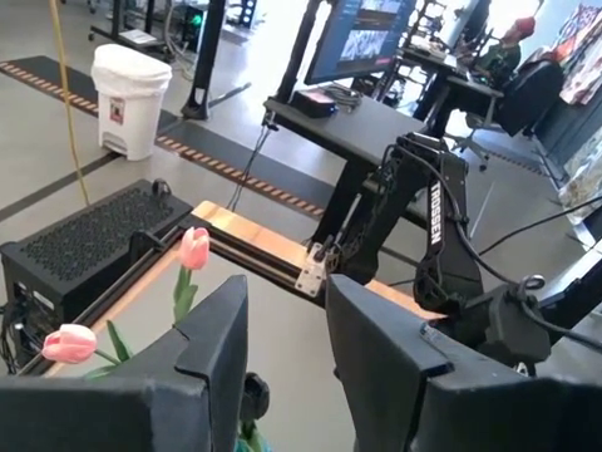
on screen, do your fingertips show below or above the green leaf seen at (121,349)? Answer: above
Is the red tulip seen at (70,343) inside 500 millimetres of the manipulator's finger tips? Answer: yes
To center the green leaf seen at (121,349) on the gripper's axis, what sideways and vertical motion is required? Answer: 144 millimetres left and 201 millimetres down
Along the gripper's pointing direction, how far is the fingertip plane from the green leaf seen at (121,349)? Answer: around 251 millimetres
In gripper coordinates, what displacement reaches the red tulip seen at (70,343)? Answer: 161 millimetres left, 148 millimetres down and 187 millimetres forward
